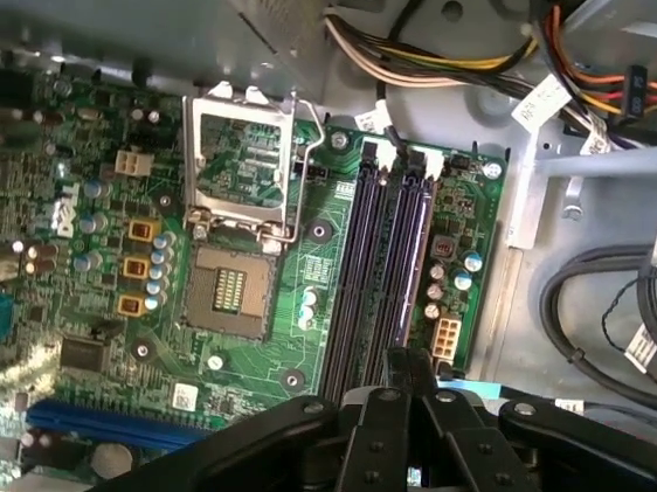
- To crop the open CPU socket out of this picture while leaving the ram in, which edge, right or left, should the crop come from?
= left
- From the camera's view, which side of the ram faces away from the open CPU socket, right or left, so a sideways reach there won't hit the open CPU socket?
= right
